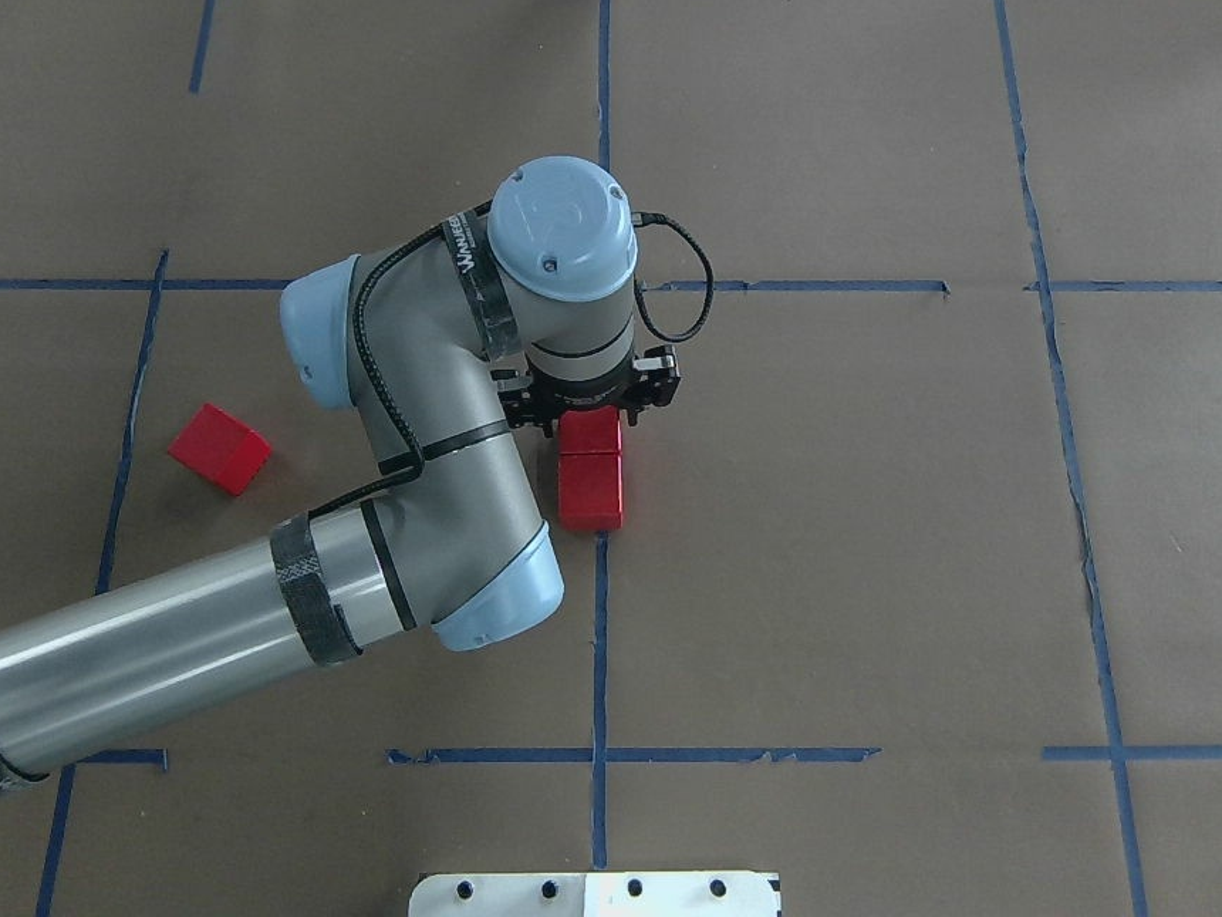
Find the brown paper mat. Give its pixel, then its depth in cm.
(1090, 475), 83.5 cm
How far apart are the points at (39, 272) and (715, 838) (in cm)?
75.7
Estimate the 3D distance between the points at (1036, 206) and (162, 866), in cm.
91.6
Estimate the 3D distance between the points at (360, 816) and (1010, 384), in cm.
63.6
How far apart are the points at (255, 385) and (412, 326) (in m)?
0.400
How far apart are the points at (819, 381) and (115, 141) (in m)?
0.696
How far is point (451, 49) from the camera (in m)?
0.986
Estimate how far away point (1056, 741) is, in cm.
76.1
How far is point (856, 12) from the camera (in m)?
1.013
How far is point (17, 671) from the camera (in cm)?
47.2
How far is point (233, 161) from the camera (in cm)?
93.9
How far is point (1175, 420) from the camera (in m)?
0.855
